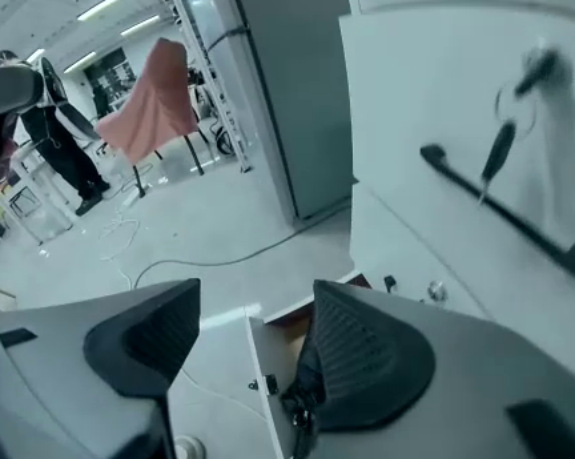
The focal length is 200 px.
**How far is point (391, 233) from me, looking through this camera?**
8.7 inches.

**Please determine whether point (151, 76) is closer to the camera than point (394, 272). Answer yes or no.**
No.

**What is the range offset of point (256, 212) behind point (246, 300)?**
9.7 inches.

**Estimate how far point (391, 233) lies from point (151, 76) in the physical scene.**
48.0 inches.

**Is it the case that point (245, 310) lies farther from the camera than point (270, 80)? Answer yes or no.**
Yes.

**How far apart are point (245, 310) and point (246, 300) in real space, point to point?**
1.4 inches.

